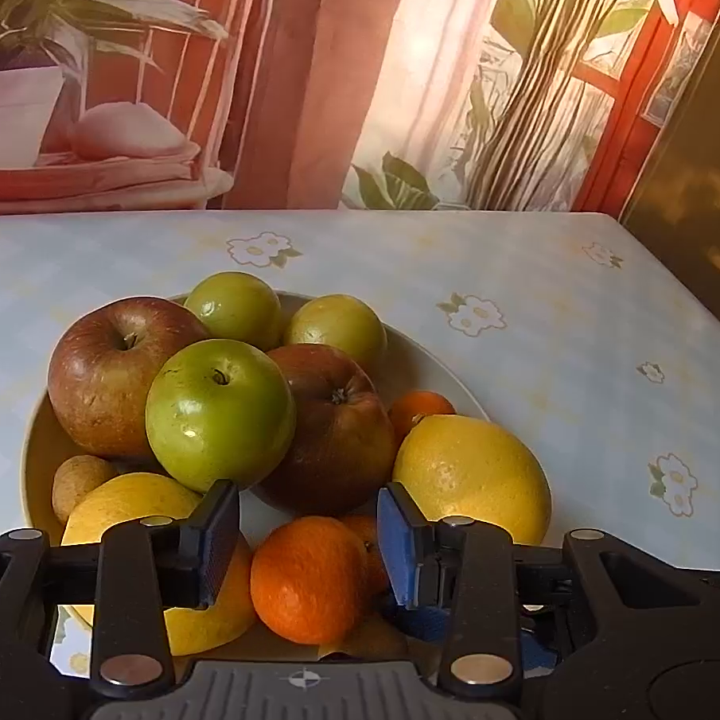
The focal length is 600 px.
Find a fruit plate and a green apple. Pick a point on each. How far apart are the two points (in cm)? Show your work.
Fruit plate: at (407, 366), depth ≈ 27.9 cm
Green apple: at (218, 406), depth ≈ 16.1 cm
Offset in the image plane ≈ 7.3 cm
Depth offset = 27.9 - 16.1 = 11.8 cm
Distance = √(offset in the image plane² + depth offset²) = √(7.3² + 11.8²) = 13.9 cm
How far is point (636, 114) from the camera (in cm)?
55.9
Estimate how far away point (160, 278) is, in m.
0.322
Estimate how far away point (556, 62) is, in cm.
49.0
